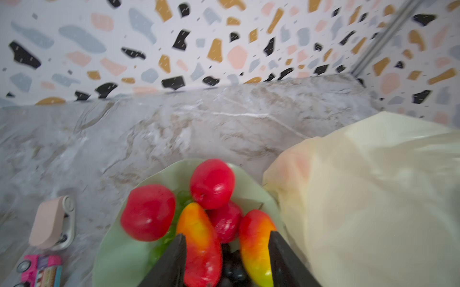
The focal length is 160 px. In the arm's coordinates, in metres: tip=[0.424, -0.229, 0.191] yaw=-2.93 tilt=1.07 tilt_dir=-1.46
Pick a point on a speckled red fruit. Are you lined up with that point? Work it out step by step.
Speckled red fruit: at (213, 176)
Where the gripper would land, going straight down: (214, 250)
Error right in the image ≈ -0.004 m
Error up in the image ≈ 0.073 m
Image right, in the arm's axes = (cos(yaw), sin(yaw)) = (cos(-2.93), sin(-2.93)) = (-0.978, -0.210)
Image up, in the arm's axes = (-sin(yaw), cos(yaw)) = (0.210, -0.978)
Move = error right × image right + error up × image up = -0.004 × (-0.978, -0.210) + 0.073 × (0.210, -0.978) = (0.019, -0.071) m
Goal = tip + move = (0.424, -0.229) + (0.019, -0.071) = (0.443, -0.300) m
Length of the move = √(0.019² + (-0.071)²) = 0.073 m
Lined up (within 0.02 m)? 0.073 ≥ 0.02, so no
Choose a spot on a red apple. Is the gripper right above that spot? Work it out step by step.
Red apple: at (226, 216)
Where the gripper would land, going straight down: (214, 250)
Error right in the image ≈ 0.019 m
Error up in the image ≈ 0.040 m
Image right, in the arm's axes = (cos(yaw), sin(yaw)) = (cos(-2.93), sin(-2.93)) = (-0.978, -0.210)
Image up, in the arm's axes = (-sin(yaw), cos(yaw)) = (0.210, -0.978)
Move = error right × image right + error up × image up = 0.019 × (-0.978, -0.210) + 0.040 × (0.210, -0.978) = (-0.010, -0.043) m
Goal = tip + move = (0.424, -0.229) + (-0.010, -0.043) = (0.414, -0.272) m
Length of the move = √((-0.010)² + (-0.043)²) = 0.044 m
Lined up (within 0.02 m)? 0.044 ≥ 0.02, so no
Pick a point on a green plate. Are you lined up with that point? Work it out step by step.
Green plate: at (122, 258)
Where the gripper would land, going straight down: (214, 250)
Error right in the image ≈ -0.100 m
Error up in the image ≈ -0.005 m
Image right, in the arm's axes = (cos(yaw), sin(yaw)) = (cos(-2.93), sin(-2.93)) = (-0.978, -0.210)
Image up, in the arm's axes = (-sin(yaw), cos(yaw)) = (0.210, -0.978)
Move = error right × image right + error up × image up = -0.100 × (-0.978, -0.210) + (-0.005) × (0.210, -0.978) = (0.097, 0.026) m
Goal = tip + move = (0.424, -0.229) + (0.097, 0.026) = (0.521, -0.203) m
Length of the move = √(0.097² + 0.026²) = 0.100 m
Lined up (within 0.02 m)? 0.100 ≥ 0.02, so no
